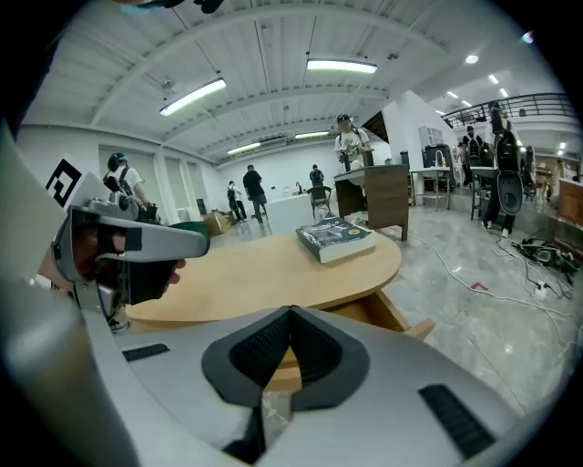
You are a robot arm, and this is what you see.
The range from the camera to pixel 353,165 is 1.115 m.
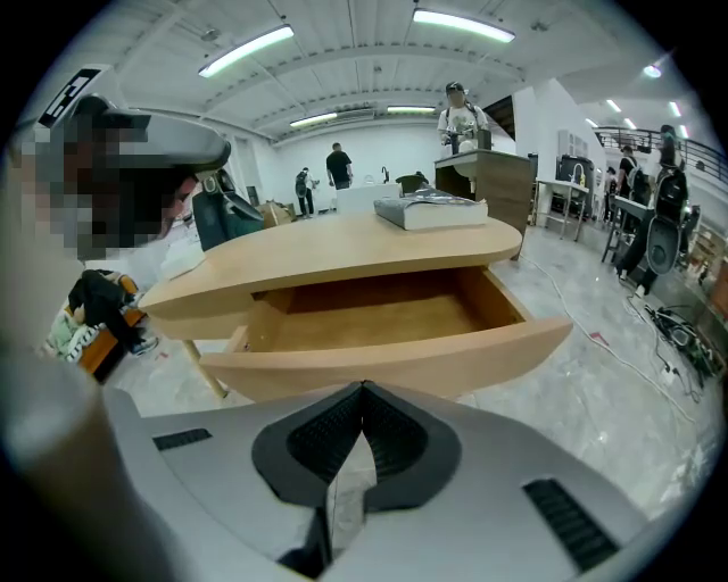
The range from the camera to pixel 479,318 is 0.226 m.
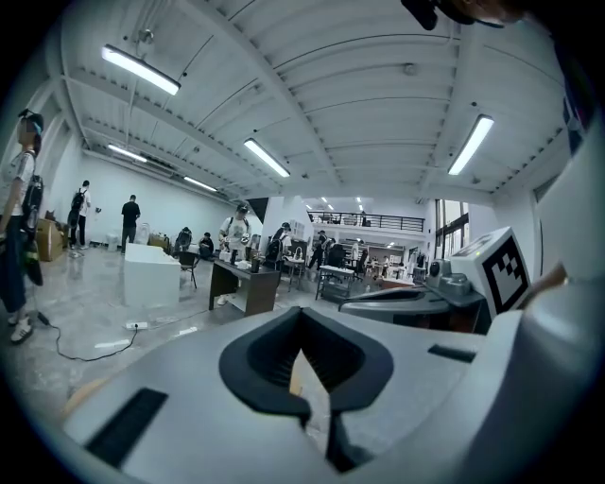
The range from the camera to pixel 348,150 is 2.228 m.
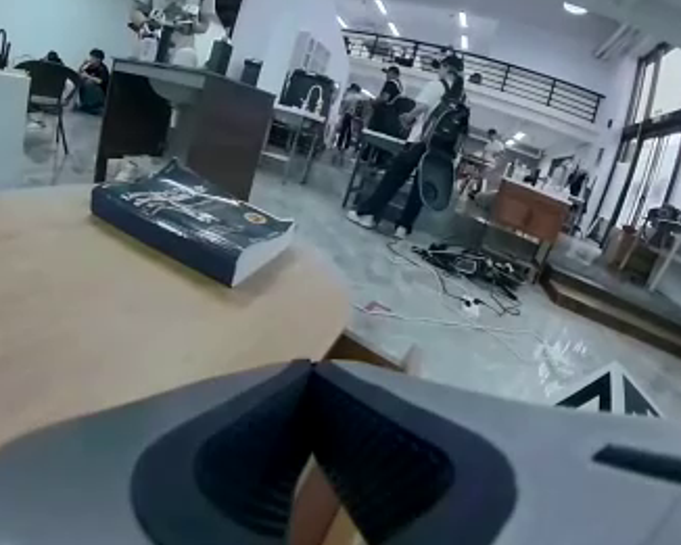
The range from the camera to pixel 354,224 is 2.548 m.
